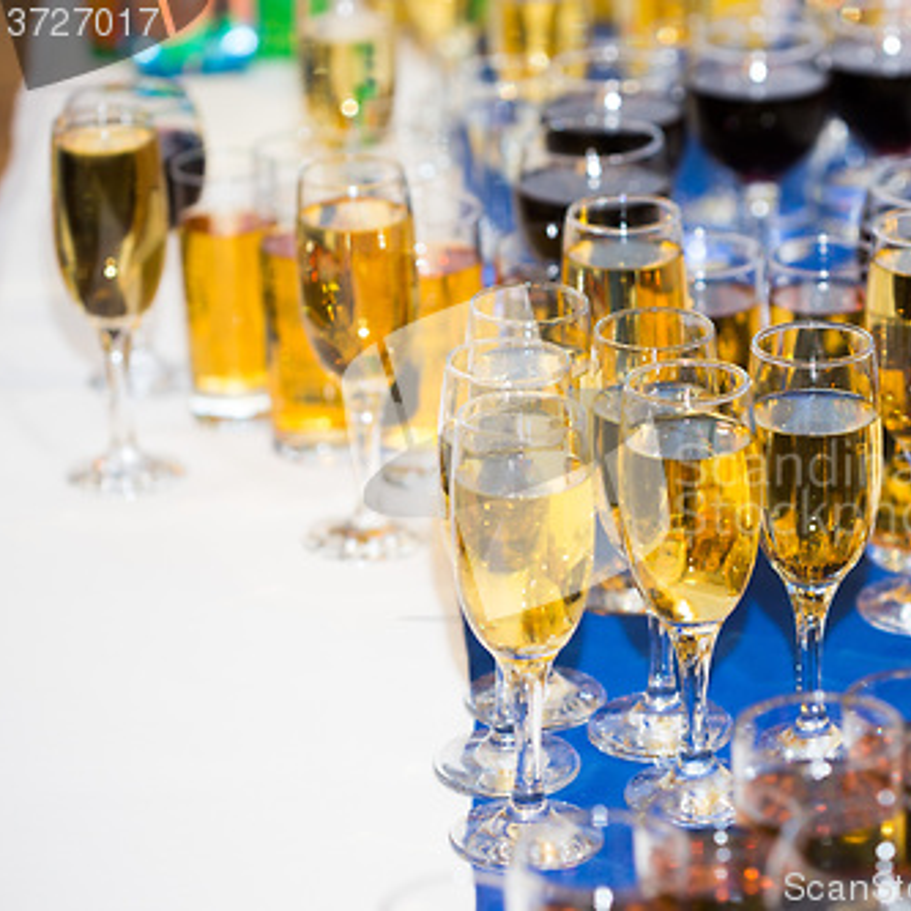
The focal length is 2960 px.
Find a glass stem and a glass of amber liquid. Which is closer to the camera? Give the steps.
Glass stem: at (529, 731), depth ≈ 112.0 cm
Glass of amber liquid: at (222, 283), depth ≈ 146.9 cm
Compare the depths: 112.0 < 146.9
Answer: glass stem
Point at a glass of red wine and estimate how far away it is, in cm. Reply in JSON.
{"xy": [759, 105], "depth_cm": 158.9}
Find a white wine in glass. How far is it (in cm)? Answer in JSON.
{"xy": [110, 261], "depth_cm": 139.1}
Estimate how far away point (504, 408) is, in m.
1.078
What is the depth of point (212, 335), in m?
1.477
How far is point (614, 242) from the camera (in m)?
1.286
